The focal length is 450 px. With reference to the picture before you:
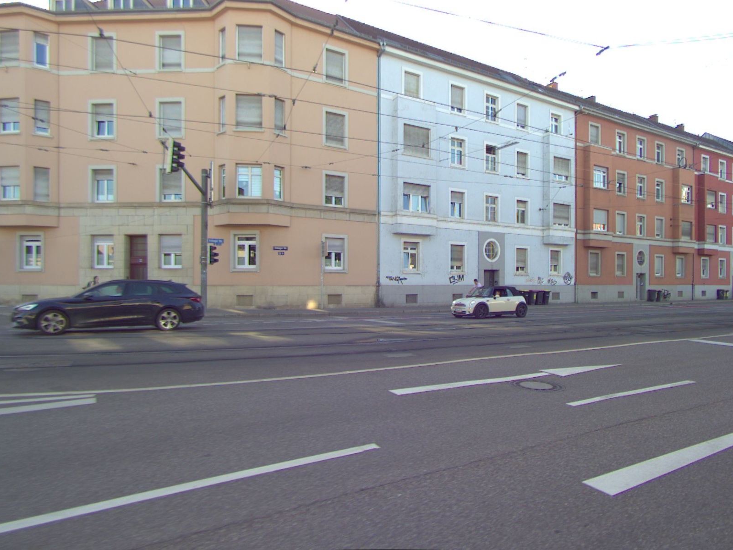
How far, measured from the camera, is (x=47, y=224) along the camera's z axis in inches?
985

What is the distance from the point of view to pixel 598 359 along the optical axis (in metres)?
8.21

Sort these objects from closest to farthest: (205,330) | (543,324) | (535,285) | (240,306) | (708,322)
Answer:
(205,330)
(543,324)
(708,322)
(240,306)
(535,285)

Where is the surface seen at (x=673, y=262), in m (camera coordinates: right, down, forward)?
(29.77, -1.13, 42.27)

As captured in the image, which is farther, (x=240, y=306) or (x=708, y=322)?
(x=240, y=306)

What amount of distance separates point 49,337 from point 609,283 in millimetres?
38727

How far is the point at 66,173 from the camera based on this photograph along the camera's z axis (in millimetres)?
24834

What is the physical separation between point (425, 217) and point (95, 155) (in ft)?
60.4

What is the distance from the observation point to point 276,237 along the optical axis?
23919 millimetres

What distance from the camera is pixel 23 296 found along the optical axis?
25.3 metres

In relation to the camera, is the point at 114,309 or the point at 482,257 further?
the point at 482,257

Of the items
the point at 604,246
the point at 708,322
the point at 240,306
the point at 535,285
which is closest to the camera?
the point at 708,322

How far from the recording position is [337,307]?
23.9m

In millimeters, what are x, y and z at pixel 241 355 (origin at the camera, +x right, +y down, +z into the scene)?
(-2228, 1378, 8179)

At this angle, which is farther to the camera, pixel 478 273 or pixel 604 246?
pixel 604 246

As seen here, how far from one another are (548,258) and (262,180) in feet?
73.7

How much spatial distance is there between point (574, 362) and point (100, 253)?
24.8m

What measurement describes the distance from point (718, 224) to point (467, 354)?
53.1 meters

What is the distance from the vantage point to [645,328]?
44.5 ft

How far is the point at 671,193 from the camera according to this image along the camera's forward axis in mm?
41711

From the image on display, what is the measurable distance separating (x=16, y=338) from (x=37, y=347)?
168 cm

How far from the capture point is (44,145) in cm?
2463

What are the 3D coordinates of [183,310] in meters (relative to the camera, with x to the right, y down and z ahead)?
(-5.31, 1.01, 13.44)
